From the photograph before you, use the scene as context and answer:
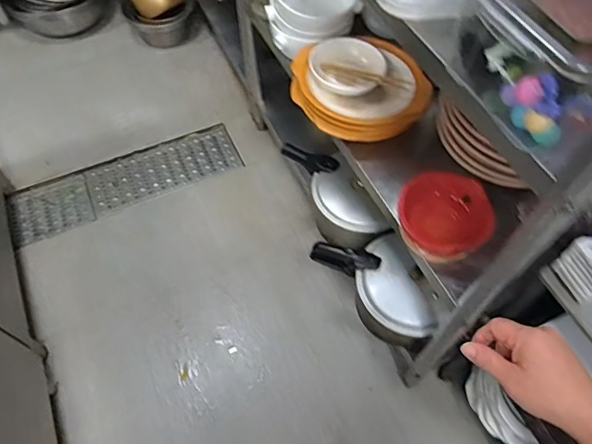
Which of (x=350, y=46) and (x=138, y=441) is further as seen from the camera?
(x=138, y=441)

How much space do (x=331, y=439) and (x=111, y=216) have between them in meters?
1.12

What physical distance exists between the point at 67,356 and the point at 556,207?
4.822ft

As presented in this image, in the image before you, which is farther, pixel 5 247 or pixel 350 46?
pixel 5 247

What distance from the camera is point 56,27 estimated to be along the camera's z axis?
2.43m

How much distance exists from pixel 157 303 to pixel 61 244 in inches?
17.50

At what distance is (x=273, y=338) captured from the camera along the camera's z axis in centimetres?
160.3

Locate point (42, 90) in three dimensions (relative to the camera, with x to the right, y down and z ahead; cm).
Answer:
(-122.0, -63.4, 235.0)

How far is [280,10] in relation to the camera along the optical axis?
1246 mm

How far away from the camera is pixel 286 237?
1.79 metres

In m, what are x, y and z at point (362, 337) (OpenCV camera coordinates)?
(0.219, 0.377, 1.583)

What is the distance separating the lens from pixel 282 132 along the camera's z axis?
186.7cm

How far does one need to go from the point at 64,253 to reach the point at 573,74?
168.4cm

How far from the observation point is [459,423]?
1.41 m

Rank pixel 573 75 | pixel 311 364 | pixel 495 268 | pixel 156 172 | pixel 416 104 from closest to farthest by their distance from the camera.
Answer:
pixel 573 75
pixel 495 268
pixel 416 104
pixel 311 364
pixel 156 172

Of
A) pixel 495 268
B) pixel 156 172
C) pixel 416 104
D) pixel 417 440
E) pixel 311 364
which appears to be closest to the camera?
pixel 495 268

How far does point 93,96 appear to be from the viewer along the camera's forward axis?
235.9cm

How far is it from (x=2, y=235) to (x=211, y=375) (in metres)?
0.79

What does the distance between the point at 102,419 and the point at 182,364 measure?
0.860 ft

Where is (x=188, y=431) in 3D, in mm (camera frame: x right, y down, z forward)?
(-310, 605, 1424)

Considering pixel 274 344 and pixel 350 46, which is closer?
pixel 350 46

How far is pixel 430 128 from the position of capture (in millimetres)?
1190

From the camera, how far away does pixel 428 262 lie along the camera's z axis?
102.8 cm
